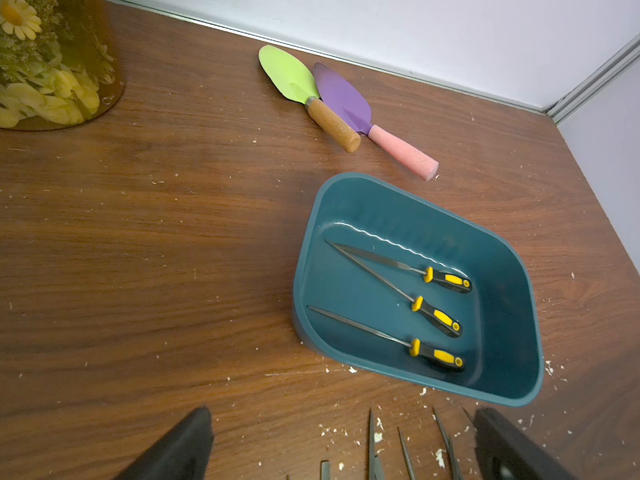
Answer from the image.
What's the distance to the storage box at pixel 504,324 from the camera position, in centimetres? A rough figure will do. 27
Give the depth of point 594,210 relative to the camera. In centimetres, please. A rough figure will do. 53
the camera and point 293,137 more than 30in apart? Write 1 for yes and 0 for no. 0
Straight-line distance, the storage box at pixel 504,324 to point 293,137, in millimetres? 317
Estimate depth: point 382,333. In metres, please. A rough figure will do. 0.26
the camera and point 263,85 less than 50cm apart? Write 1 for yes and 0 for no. 1
